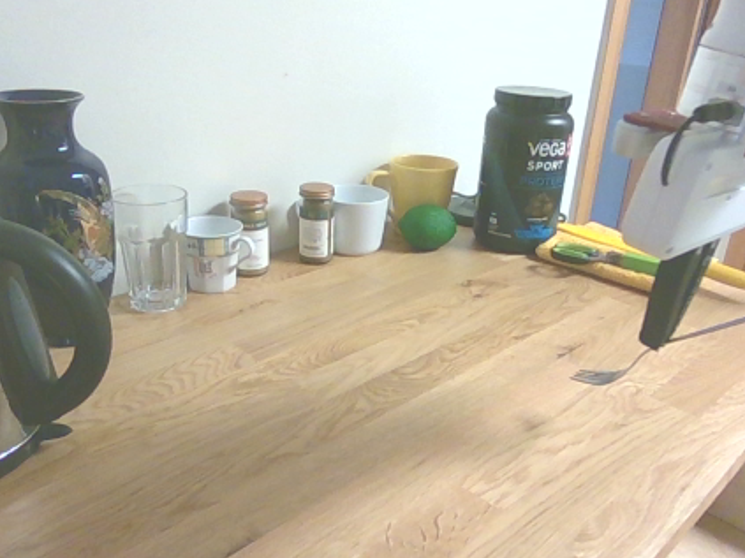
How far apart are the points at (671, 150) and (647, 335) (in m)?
0.186
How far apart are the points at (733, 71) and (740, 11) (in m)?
0.037
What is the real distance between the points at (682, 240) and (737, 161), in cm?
6.6
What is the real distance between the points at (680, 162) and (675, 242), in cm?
5.2
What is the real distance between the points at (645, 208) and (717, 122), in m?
0.074
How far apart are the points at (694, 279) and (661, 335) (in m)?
0.051
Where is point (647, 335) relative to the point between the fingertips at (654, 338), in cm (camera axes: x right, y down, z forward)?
-0.8, -0.3, -0.4
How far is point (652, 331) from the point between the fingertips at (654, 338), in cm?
1.2
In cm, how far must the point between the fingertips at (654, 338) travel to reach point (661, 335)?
1.5
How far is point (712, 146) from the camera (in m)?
0.422
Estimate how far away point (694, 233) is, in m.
0.463
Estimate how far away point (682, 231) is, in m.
0.447
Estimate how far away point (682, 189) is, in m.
0.425
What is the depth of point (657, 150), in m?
0.435
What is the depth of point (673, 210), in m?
0.429
